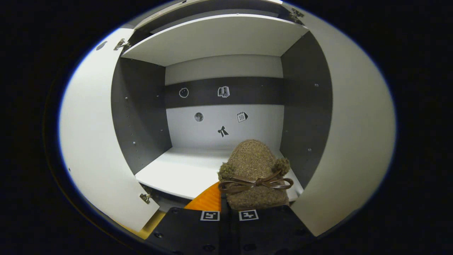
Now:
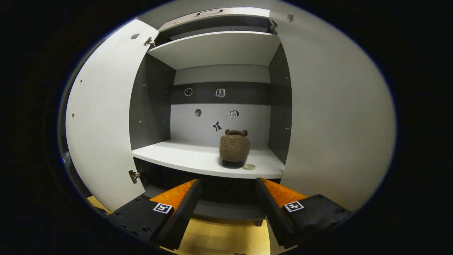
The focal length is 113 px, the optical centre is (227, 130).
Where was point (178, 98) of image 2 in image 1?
[173, 101]
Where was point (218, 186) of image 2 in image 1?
hidden
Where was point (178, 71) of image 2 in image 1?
[168, 67]
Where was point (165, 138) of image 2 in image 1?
[166, 149]
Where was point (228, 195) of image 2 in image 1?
hidden
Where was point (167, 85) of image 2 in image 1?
[157, 87]
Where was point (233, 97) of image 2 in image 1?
[239, 96]
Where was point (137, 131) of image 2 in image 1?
[134, 153]
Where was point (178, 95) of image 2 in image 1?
[172, 97]
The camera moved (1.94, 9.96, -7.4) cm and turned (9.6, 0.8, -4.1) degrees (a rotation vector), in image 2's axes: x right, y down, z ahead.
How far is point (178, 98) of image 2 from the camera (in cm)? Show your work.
Same point in image 1: (173, 101)
Lens distortion: too large to triangulate
Depth by eye ≈ 51.8 cm
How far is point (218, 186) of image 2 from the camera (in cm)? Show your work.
Same point in image 1: hidden, so can't triangulate
Depth by eye ≈ 42.7 cm
